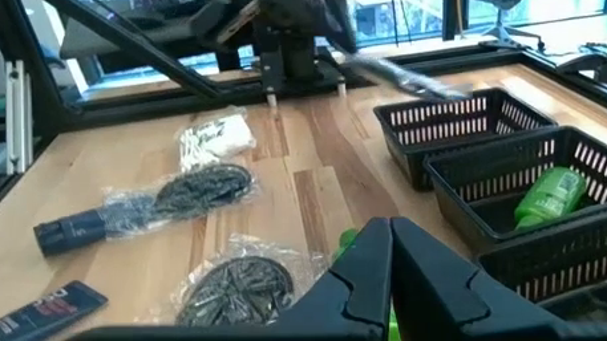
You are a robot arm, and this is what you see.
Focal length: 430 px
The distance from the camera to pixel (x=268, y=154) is 52cm.
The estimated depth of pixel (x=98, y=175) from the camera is 53cm.
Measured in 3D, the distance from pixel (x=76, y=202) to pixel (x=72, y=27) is 51cm.
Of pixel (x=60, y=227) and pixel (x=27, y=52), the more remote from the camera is pixel (x=27, y=52).
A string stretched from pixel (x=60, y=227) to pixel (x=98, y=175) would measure 14cm.
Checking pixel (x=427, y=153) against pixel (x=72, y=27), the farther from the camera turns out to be pixel (x=72, y=27).
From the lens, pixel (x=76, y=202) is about 48cm away.
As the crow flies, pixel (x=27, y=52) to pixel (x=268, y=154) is 35cm.
